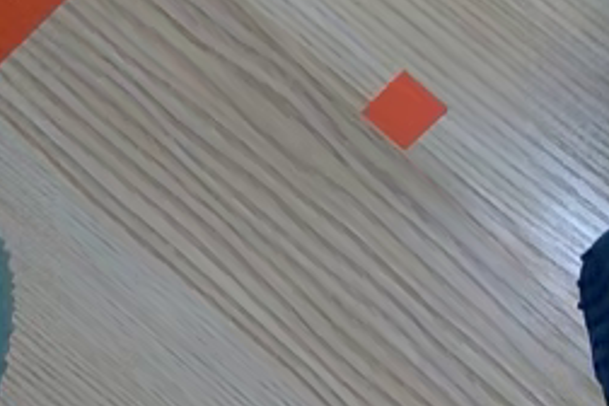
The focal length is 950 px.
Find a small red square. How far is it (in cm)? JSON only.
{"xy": [404, 109], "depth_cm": 31.0}
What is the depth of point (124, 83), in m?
0.30
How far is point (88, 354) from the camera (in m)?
0.29
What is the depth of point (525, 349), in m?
0.30
